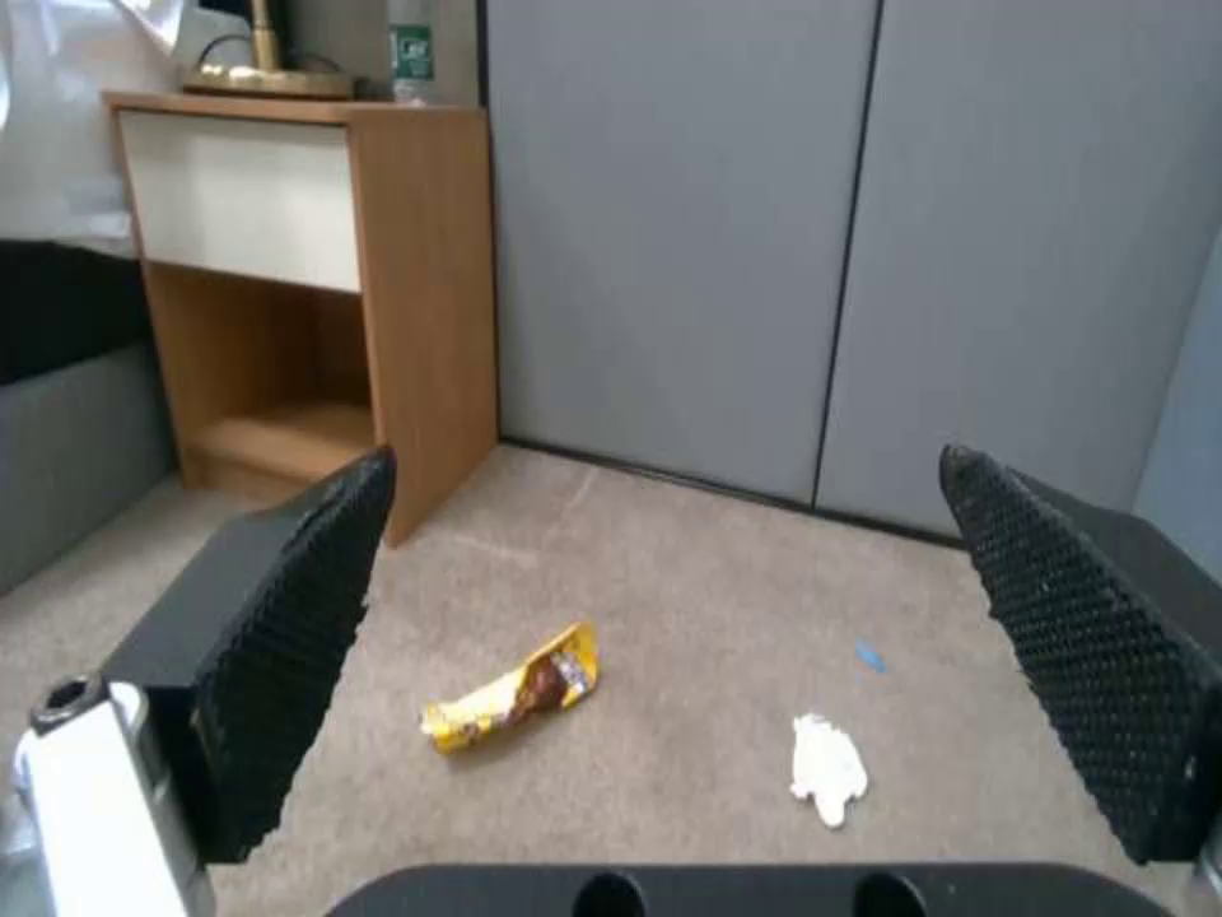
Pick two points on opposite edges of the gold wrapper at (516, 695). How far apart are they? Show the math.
Physical size ≈ 18.5 cm
Endpoints: (433, 742), (596, 651)
Apparent size = sqrt((596 - 433)^2 + (742 - 651)^2) = 187 px
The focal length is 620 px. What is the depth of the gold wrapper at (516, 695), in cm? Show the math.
Depth = focal length * physical size / apparent size = 620 * 18.5 / 187 = 61.3 cm
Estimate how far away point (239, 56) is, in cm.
96.4
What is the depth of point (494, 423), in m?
1.14
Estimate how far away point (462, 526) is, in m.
0.94
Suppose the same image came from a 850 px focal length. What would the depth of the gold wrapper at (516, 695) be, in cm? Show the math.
Depth = focal length * physical size / apparent size = 850 * 18.5 / 187 = 84.1 cm
